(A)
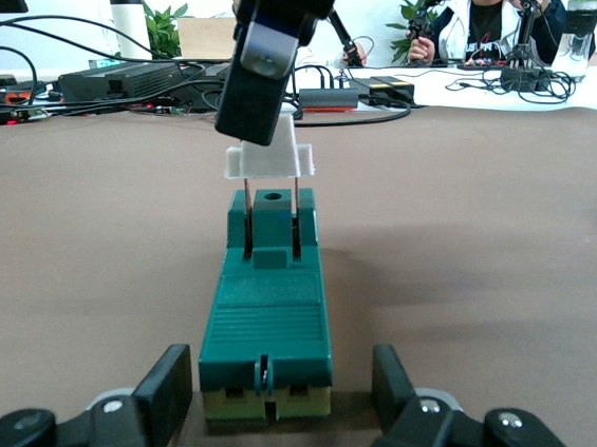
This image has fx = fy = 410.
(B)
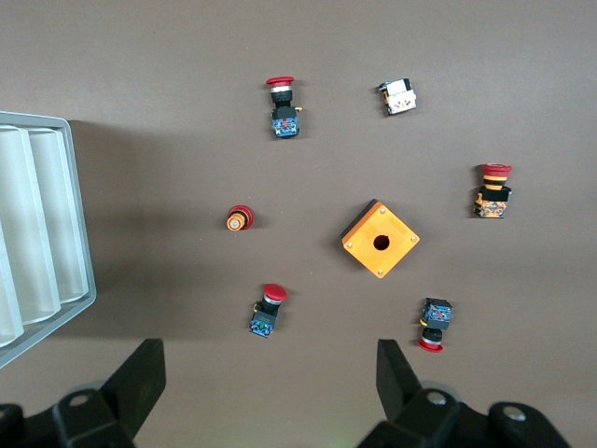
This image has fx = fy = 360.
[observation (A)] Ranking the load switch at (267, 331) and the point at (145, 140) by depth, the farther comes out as the point at (145, 140).
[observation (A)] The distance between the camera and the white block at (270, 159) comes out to 7.8 inches.
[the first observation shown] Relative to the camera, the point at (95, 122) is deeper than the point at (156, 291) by 15.0 inches.
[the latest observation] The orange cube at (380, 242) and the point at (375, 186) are 3.5 inches apart.
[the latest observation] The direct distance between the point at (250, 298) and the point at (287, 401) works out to 7.9 inches.
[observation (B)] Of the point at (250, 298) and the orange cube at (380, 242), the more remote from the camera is the point at (250, 298).
